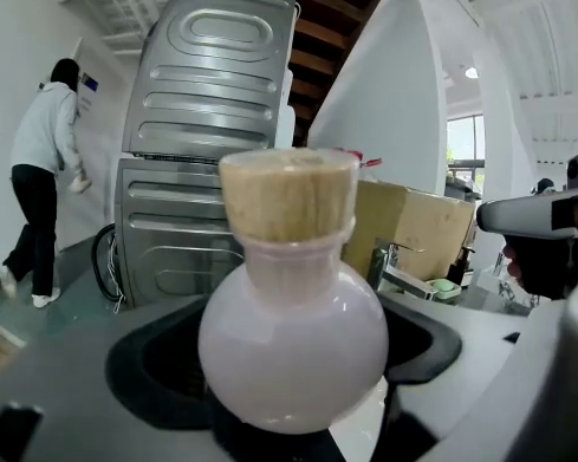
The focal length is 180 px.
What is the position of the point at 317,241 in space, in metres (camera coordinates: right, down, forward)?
(0.010, 0.004, 0.061)

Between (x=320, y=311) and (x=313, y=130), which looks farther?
(x=313, y=130)

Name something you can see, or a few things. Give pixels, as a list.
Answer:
- cork stopper (287, 193)
- round pale pink bottle (291, 346)

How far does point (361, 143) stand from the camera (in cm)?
122.7

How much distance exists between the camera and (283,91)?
466 mm

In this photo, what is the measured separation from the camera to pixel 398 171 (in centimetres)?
92.4

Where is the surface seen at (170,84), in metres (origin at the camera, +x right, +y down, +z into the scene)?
(-0.349, -0.412, 0.355)

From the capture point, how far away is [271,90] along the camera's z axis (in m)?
0.448

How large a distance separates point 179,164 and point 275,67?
431 millimetres

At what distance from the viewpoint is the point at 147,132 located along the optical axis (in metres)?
0.380

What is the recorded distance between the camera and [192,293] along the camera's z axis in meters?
0.548

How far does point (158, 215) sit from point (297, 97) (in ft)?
5.742

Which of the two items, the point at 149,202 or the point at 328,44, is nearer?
the point at 149,202

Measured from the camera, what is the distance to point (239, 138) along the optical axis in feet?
1.530

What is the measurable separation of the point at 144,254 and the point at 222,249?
9.92 inches

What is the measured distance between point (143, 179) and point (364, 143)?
4.497 ft

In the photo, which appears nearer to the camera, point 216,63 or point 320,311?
point 320,311

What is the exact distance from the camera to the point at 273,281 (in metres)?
0.069
